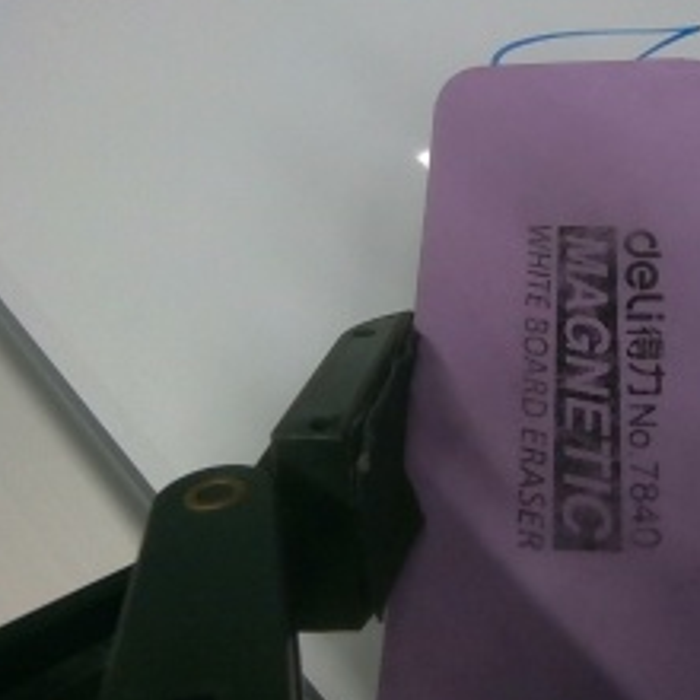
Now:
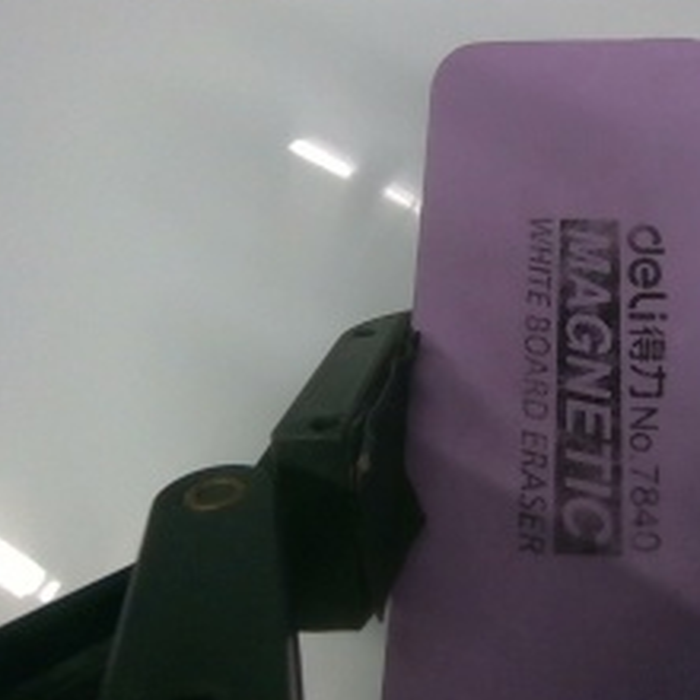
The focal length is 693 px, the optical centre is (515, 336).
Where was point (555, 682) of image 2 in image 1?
moved
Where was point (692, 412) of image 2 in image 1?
moved
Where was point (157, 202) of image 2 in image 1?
hidden
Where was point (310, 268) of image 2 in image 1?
out of view
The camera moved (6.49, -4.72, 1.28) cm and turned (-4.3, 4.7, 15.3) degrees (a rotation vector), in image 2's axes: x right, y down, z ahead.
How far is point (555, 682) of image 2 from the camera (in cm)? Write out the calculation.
In image 1: it moved, so can't triangulate
Depth ≈ 7.5 cm
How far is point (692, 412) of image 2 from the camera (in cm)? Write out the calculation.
In image 1: it moved, so can't triangulate
Depth ≈ 8.2 cm
